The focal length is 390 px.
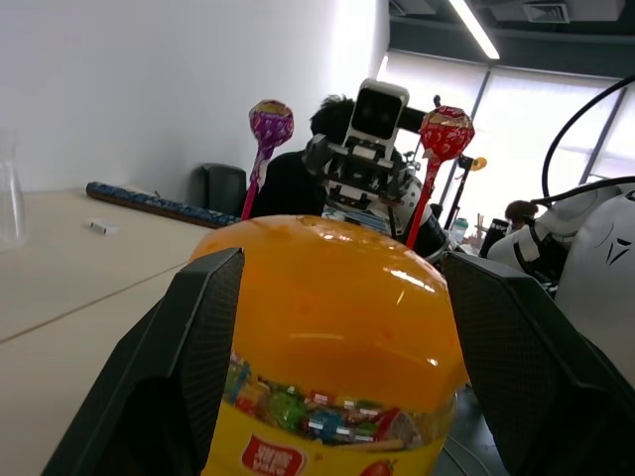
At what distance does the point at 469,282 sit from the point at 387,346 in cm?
5.5

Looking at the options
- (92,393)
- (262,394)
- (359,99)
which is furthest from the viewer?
(359,99)

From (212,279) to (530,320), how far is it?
5.8cm

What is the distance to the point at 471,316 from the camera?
0.285ft

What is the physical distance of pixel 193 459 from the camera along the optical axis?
0.225 ft

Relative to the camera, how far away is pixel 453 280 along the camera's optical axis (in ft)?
0.330

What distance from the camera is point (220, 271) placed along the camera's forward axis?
84 millimetres

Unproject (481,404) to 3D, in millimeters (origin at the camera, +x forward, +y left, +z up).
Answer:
(84, -36, -36)

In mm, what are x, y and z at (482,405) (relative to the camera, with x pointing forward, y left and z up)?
(83, -36, -35)

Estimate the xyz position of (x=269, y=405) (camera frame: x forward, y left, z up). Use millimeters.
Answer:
(141, 16, -60)

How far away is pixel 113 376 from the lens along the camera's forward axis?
6.0cm

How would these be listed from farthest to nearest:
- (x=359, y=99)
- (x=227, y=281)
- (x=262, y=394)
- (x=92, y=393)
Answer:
1. (x=359, y=99)
2. (x=262, y=394)
3. (x=227, y=281)
4. (x=92, y=393)

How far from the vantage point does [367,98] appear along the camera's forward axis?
311 millimetres

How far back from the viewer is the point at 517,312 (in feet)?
0.225

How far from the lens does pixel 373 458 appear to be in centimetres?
14.3

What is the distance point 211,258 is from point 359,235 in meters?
0.099

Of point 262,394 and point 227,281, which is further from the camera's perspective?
point 262,394

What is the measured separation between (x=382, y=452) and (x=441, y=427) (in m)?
0.027

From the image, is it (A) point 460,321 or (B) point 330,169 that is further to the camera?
(B) point 330,169

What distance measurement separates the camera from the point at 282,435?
0.141 m

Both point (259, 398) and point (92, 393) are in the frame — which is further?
point (259, 398)

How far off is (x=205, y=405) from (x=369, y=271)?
0.297ft

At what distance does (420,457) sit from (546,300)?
0.109 m
